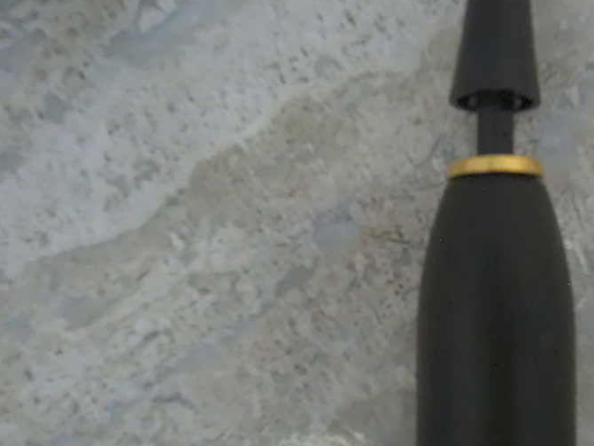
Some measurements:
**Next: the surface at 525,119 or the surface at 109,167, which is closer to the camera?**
the surface at 525,119

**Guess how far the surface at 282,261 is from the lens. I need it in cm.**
10.7 centimetres

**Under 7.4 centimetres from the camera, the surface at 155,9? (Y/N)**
N

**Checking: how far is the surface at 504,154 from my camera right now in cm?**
8.6 centimetres

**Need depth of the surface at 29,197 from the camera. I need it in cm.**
12.1 centimetres

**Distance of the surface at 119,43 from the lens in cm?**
11.8 centimetres

